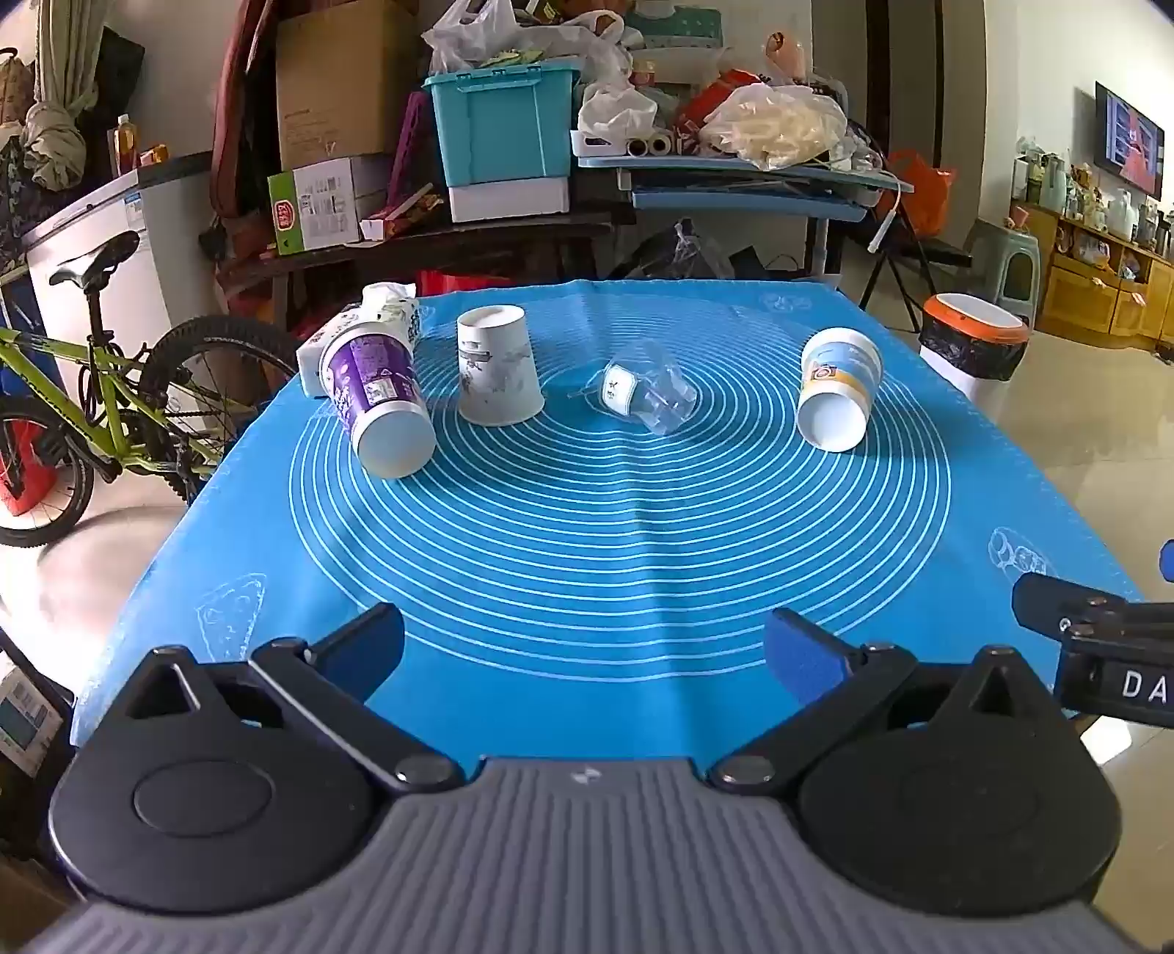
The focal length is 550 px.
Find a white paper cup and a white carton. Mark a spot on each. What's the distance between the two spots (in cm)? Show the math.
White paper cup: at (498, 374), depth ~ 38.0 cm
White carton: at (367, 323), depth ~ 38.8 cm
Offset across the image ~ 11.7 cm
Depth offset = 38.8 - 38.0 = 0.8 cm
Distance = sqrt(offset across the image**2 + depth offset**2) = sqrt(11.7**2 + 0.8**2) = 11.7 cm
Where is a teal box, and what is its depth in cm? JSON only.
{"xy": [502, 125], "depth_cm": 94.2}
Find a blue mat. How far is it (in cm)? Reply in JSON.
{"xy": [587, 528], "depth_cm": 30.3}
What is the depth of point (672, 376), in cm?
36.2
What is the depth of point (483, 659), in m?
0.234
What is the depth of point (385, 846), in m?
0.047
